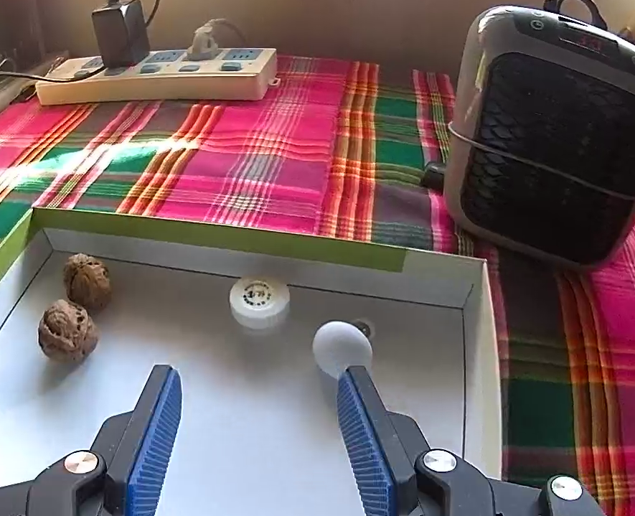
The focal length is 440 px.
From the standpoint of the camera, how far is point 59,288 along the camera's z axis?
21.3cm

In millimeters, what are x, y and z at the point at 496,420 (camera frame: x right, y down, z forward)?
(64, 55, 138)

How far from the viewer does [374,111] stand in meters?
0.36

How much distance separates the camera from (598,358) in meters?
0.19

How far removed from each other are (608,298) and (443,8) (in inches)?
13.96

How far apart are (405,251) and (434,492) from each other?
12.9cm

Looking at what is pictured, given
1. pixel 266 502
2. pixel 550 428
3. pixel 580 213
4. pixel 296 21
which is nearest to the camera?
pixel 266 502

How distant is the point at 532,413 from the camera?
17.7cm

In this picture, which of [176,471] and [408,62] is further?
[408,62]

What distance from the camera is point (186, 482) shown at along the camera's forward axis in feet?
0.49

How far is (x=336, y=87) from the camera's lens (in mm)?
393

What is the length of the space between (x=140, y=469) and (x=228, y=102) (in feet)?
1.14

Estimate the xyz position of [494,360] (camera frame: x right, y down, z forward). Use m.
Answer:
(0.067, 0.038, 0.155)

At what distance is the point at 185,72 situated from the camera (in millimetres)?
363

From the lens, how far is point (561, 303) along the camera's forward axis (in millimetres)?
221

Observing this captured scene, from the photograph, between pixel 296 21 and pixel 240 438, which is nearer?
pixel 240 438

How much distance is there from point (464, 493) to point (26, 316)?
22.4 centimetres

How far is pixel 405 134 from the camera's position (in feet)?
1.11

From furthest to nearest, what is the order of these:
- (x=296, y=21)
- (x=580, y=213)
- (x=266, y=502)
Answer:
1. (x=296, y=21)
2. (x=580, y=213)
3. (x=266, y=502)

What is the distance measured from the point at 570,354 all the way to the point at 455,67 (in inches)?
14.70

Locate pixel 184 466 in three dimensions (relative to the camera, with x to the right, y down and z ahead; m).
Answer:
(-0.051, 0.083, 0.155)

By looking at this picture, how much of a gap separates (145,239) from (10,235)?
0.252ft

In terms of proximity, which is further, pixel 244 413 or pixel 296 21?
pixel 296 21
